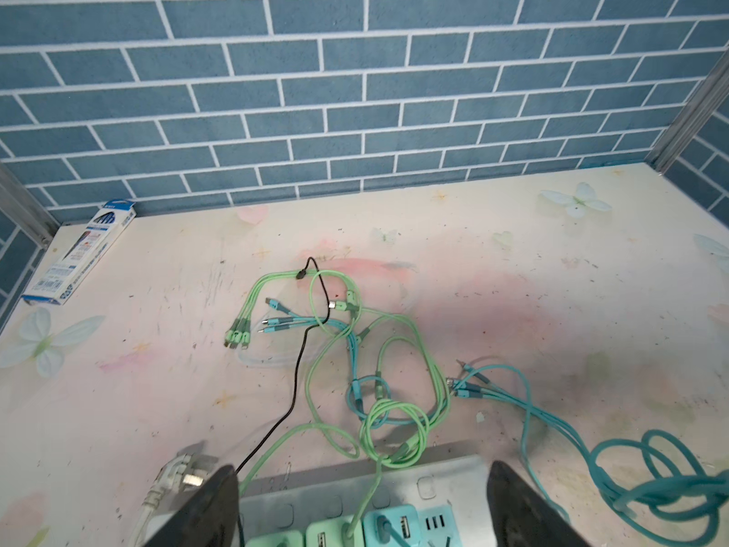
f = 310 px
Q1. Camera-to-point (x=424, y=143) range?
A1. Roughly 57.5 centimetres

Q2. closer to camera: point (x=310, y=430) or point (x=628, y=322)?
A2. Point (x=310, y=430)

Q3. closest to cam between point (x=464, y=446) and point (x=528, y=212)?
A3. Point (x=464, y=446)

Q4. What's the depth of point (x=619, y=447) in this frame?
A4. Roughly 31.4 centimetres

